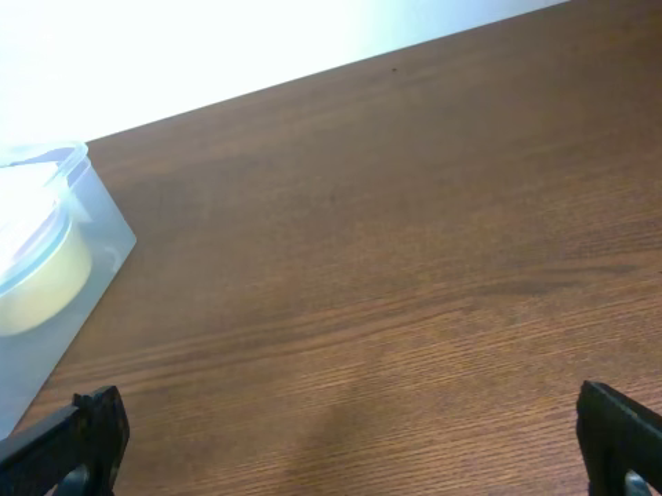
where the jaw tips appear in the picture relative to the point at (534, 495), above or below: above
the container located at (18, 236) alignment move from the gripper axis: 201 millimetres left, 38 millimetres down
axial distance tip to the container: 180 millimetres
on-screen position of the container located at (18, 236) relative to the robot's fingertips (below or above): above
